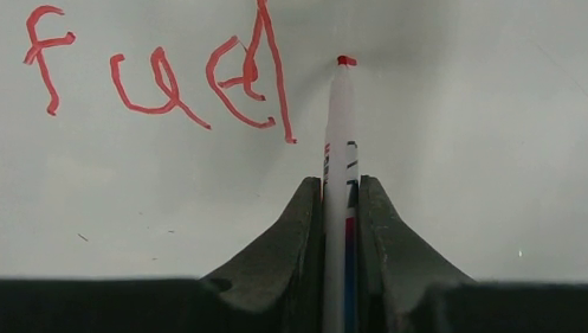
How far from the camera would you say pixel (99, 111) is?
~212 millimeters.

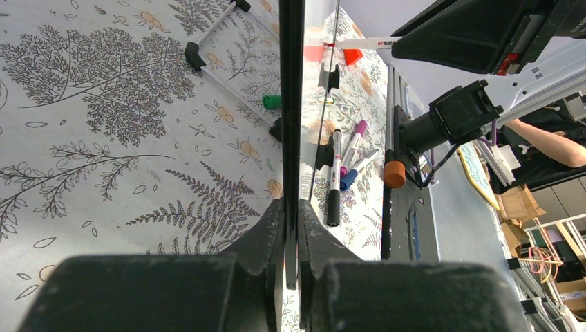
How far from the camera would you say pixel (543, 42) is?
~209 millimeters.

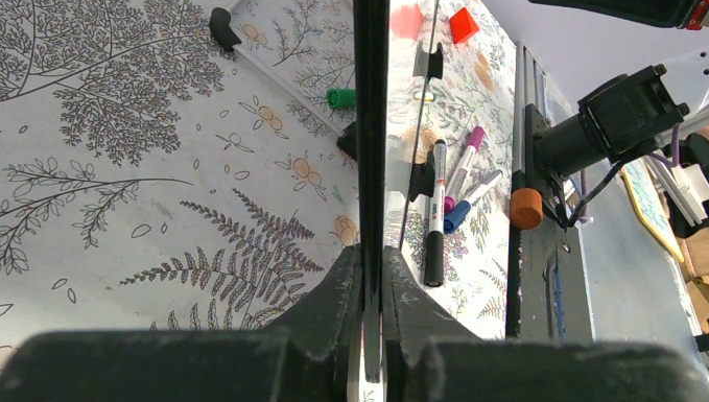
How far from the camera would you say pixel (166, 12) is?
~239 millimeters.

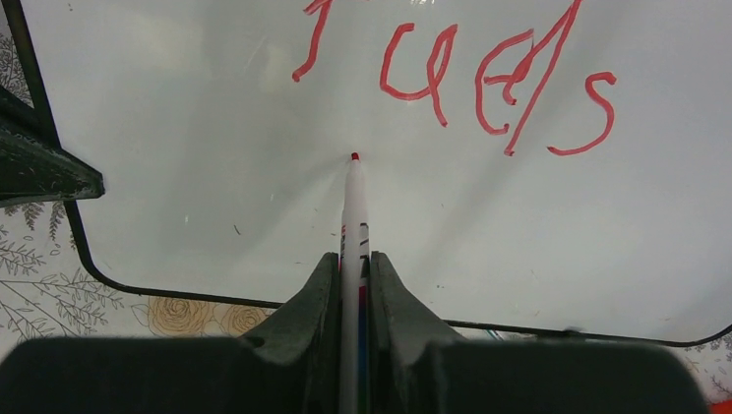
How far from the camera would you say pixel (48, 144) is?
~171 millimeters.

